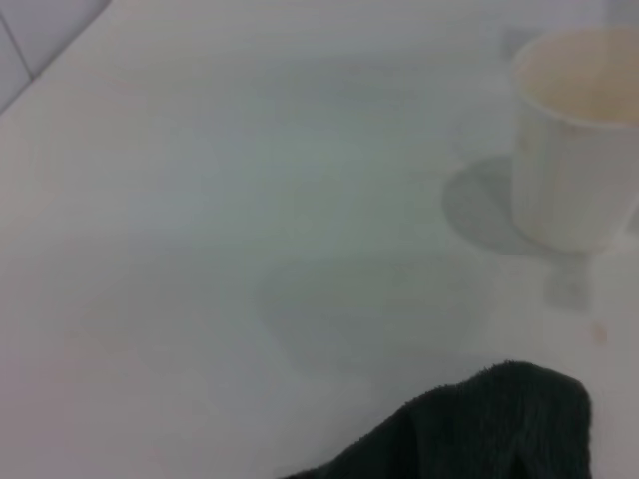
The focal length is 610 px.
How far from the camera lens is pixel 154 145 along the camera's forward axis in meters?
0.38

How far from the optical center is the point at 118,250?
0.32m

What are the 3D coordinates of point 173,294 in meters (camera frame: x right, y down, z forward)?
(-0.068, 0.026, 0.297)

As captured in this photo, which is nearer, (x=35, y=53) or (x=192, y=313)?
(x=192, y=313)

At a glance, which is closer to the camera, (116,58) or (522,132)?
(522,132)

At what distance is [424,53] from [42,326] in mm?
299

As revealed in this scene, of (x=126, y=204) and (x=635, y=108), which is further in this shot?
(x=126, y=204)

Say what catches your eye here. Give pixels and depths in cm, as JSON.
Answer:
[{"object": "white cup", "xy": [574, 150], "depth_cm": 23.4}]

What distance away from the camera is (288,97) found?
0.40 m

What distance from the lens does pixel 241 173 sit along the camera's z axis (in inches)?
14.01

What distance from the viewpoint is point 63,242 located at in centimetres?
33.0

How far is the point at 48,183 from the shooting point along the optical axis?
0.37m

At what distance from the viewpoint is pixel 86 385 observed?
10.47 inches

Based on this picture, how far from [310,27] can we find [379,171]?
0.18 metres

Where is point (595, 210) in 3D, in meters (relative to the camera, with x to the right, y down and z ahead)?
(0.120, -0.014, 0.261)

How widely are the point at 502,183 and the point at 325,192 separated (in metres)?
0.10

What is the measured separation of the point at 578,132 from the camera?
0.23 metres

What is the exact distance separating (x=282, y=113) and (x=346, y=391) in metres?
0.21
